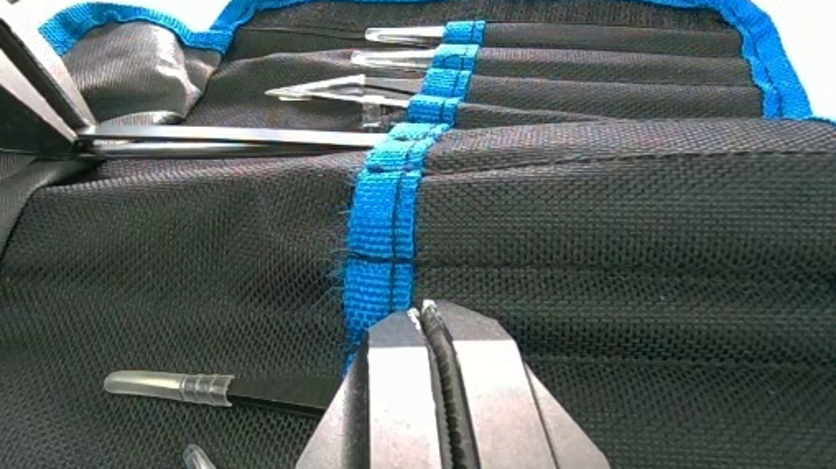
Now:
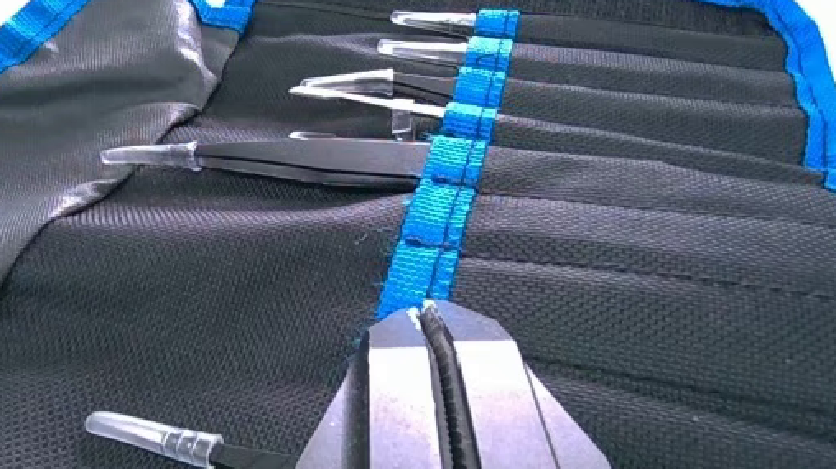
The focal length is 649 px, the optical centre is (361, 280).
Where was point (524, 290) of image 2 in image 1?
hidden
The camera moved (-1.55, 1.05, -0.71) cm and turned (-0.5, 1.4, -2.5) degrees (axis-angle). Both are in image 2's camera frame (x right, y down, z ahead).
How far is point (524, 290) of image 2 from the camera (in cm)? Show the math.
Same point in image 1: hidden, so can't triangulate
Depth ≈ 11.7 cm
